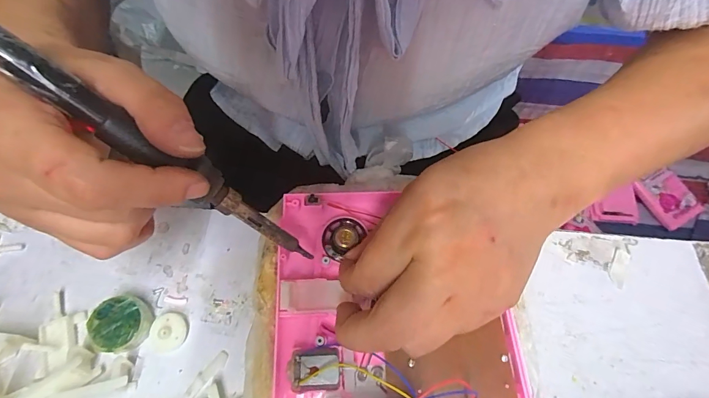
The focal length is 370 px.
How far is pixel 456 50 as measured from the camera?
0.725 feet

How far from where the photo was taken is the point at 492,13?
0.206 metres

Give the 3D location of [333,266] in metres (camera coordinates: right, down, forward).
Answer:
(-0.013, 0.041, 0.228)

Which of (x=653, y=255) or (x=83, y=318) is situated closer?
(x=83, y=318)

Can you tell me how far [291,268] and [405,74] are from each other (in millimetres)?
141

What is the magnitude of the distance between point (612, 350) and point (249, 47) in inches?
11.92

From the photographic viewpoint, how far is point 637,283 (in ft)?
0.877

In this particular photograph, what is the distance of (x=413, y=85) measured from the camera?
24.0cm

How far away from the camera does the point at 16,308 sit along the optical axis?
247 millimetres

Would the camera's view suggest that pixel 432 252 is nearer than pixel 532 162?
Yes

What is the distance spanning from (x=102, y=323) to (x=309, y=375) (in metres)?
0.138

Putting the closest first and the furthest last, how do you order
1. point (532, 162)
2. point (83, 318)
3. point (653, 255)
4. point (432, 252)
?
1. point (432, 252)
2. point (532, 162)
3. point (83, 318)
4. point (653, 255)

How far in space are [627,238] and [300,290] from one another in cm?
24.5

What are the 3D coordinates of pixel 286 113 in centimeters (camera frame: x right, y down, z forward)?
(-5.0, -6.4, 27.2)

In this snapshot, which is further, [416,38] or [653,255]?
[653,255]

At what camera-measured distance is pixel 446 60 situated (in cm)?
22.6

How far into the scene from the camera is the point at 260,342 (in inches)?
8.06

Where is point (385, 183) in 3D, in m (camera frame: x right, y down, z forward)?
(0.021, -0.011, 0.255)

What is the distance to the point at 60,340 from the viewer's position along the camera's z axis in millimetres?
235

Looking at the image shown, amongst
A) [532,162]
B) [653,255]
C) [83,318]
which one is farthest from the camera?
[653,255]

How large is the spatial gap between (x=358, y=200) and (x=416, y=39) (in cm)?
10.6

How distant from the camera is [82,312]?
0.803 ft

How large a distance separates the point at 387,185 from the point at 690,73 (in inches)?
7.49
